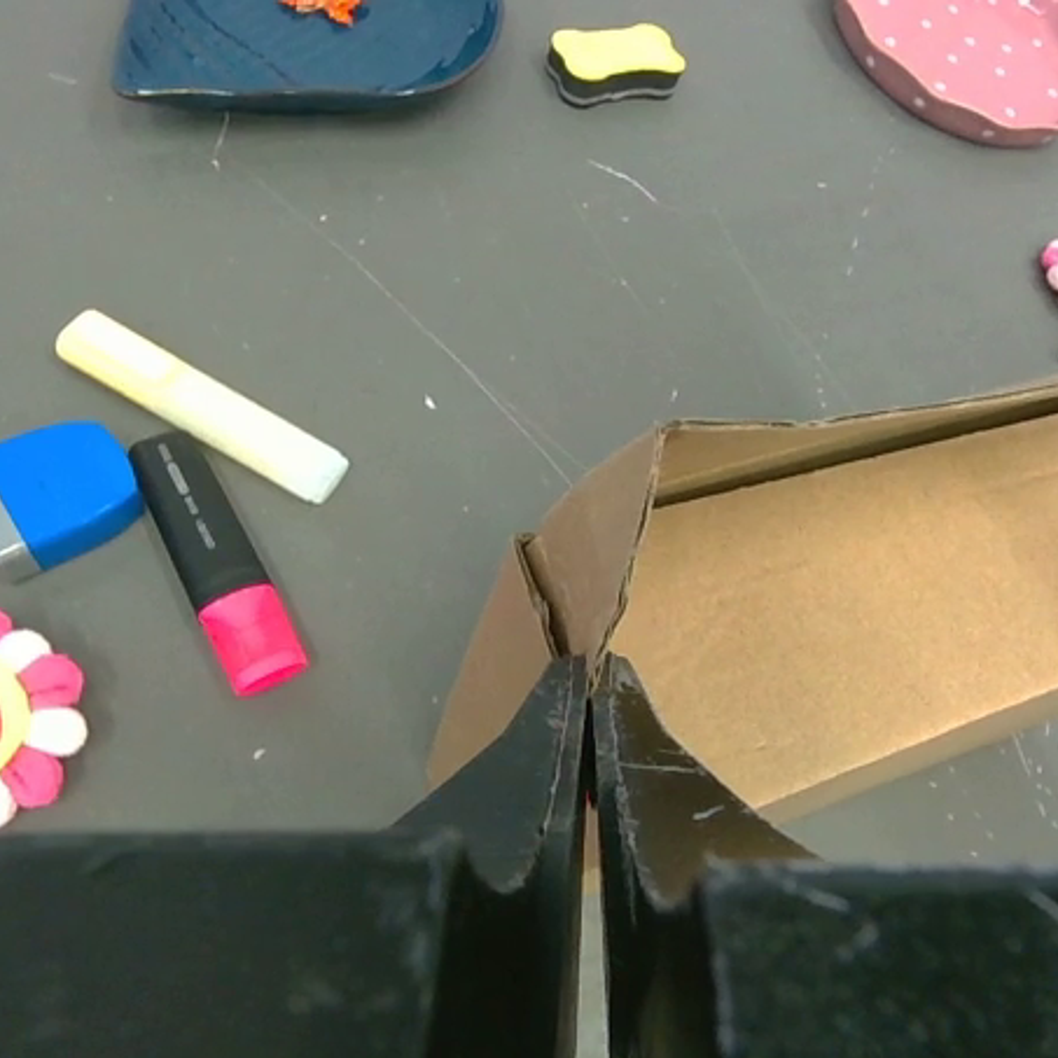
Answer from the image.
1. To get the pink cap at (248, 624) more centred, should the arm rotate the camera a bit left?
Yes
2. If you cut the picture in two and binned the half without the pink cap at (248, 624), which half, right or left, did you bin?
Right
